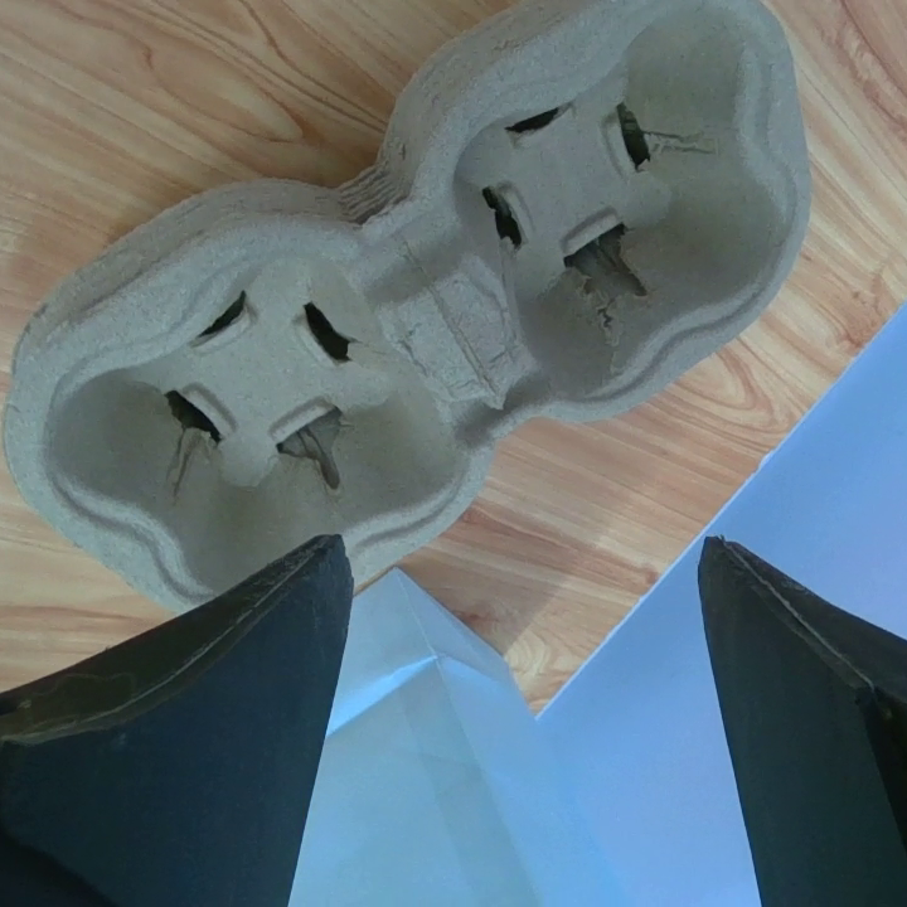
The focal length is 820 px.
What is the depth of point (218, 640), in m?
0.091
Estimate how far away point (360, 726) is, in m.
0.325
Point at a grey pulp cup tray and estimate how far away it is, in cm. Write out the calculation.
Location: (416, 359)
Opposite edges: (55, 528), (793, 67)
Size in the image = sqrt((793 - 55)**2 + (528 - 67)**2) = 870 px
True size ~ 21.6 cm
Depth = focal length * true size / size in the image = 820 * 21.6 / 870 = 20.4 cm
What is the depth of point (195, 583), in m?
0.220
